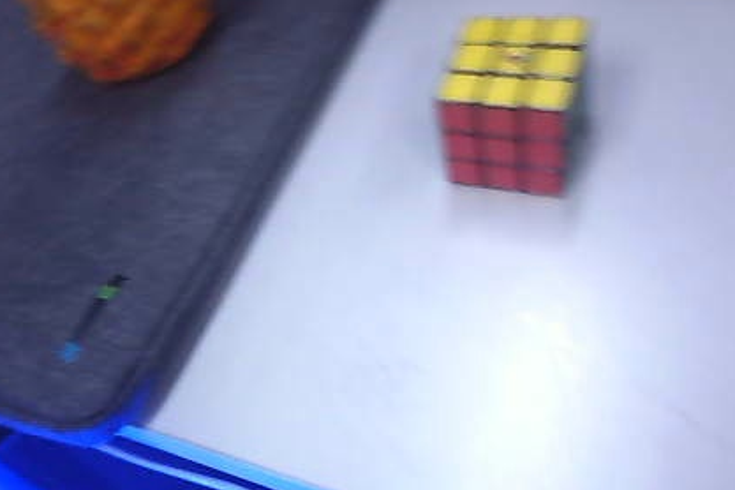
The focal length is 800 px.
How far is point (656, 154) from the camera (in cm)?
38.5
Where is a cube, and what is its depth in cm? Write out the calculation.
Pixel: (508, 99)
Opposite edges: (506, 189), (515, 18)
Size in the image = √((515 - 506)² + (189 - 18)²) = 171 px
Actual size ≈ 7.9 cm
Depth = focal length · actual size / size in the image = 800 · 7.9 / 171 = 37.0 cm
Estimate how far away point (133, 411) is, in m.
0.36
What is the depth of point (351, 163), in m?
0.43
